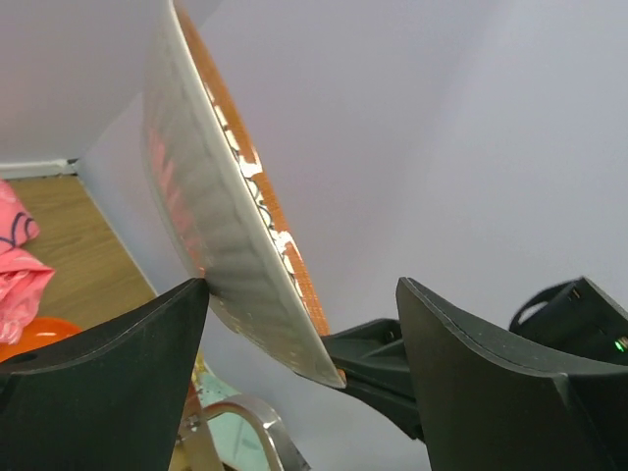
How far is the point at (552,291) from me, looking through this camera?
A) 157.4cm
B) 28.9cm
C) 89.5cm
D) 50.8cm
B

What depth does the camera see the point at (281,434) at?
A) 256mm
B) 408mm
A

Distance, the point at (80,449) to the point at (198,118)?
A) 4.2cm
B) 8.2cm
B

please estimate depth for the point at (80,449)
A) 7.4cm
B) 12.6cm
A

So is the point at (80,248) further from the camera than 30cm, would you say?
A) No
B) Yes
B

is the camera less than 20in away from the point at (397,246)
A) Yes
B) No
B

